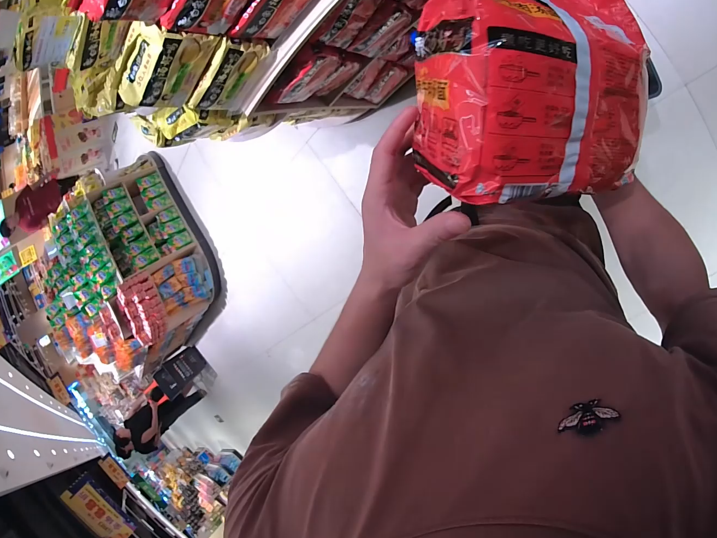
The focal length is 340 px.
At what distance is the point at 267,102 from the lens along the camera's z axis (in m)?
0.809

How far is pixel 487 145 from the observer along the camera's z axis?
18.2 cm

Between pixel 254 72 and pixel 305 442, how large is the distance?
77.9 cm

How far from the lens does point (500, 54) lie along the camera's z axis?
0.150 metres

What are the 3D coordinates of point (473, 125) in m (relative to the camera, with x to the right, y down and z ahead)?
(0.067, -0.088, 0.183)

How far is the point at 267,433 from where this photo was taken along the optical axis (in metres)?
0.298

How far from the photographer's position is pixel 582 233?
0.389 meters

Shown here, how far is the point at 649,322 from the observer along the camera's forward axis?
0.300 m

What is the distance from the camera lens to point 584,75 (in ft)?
0.504

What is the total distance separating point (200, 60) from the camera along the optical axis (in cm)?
56.9

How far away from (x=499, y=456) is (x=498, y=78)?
21.2 cm

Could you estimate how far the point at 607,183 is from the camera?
0.695 ft

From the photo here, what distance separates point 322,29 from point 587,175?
739 mm

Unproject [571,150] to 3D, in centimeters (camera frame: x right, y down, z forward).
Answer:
(14.2, -8.3, 18.4)

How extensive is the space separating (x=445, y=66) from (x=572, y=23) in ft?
0.322

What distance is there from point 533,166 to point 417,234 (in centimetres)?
10.2

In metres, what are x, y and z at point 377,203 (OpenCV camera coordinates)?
(0.015, -0.055, 0.279)
